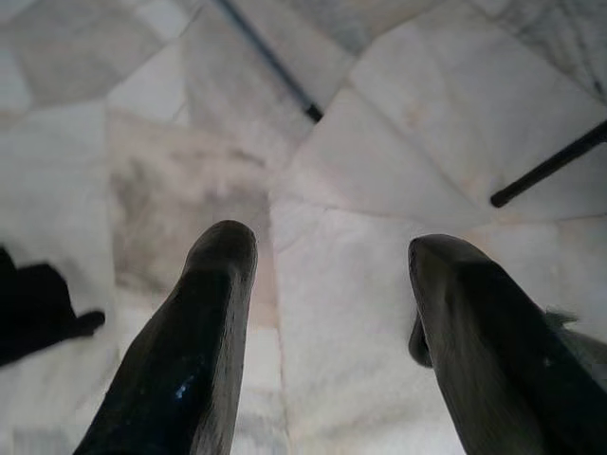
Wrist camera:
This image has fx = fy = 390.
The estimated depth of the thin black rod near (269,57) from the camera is 0.560 meters.
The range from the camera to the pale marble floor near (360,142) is 0.661 meters.
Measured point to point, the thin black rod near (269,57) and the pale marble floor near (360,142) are 0.207 meters apart.
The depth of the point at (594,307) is 0.598 meters.
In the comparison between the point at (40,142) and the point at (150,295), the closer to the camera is the point at (150,295).
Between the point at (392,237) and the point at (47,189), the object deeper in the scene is the point at (47,189).
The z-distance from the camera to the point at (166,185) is 0.703 meters.
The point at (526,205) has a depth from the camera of 0.621 meters.
